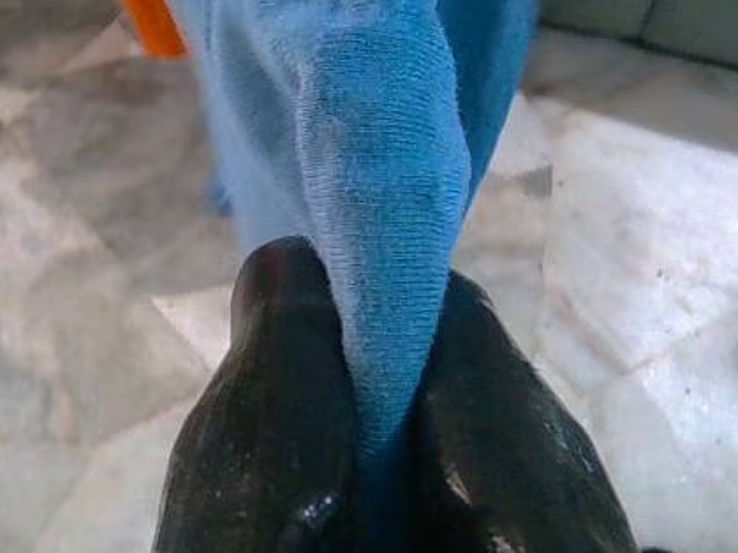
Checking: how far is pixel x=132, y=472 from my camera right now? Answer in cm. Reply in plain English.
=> Pixel x=132, y=472 has a depth from the camera of 76.0 cm.
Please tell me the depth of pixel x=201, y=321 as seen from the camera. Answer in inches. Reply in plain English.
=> From where the picture was taken, pixel x=201, y=321 is about 33.1 in away.
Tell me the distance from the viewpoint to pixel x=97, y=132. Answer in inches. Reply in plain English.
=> From where the picture was taken, pixel x=97, y=132 is about 38.8 in away.
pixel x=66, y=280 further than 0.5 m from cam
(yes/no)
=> yes
